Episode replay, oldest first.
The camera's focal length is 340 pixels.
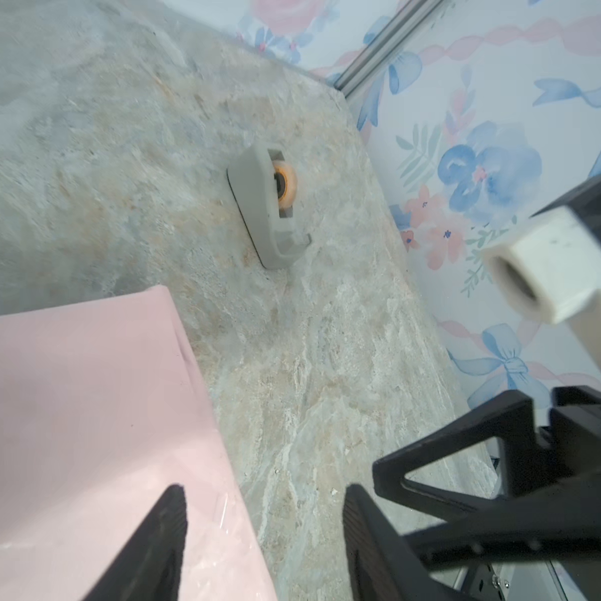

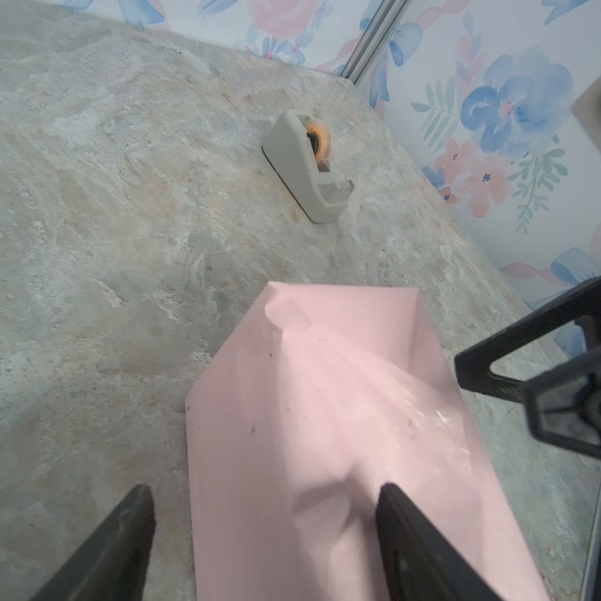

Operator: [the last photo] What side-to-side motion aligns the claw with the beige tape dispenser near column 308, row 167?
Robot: Right by 48 mm
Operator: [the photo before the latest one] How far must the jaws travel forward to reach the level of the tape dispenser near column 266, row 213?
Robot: Approx. 288 mm
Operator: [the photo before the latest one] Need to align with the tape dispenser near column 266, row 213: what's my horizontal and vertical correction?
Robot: Right by 2 mm / up by 13 mm
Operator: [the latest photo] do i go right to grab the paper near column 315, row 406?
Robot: Yes
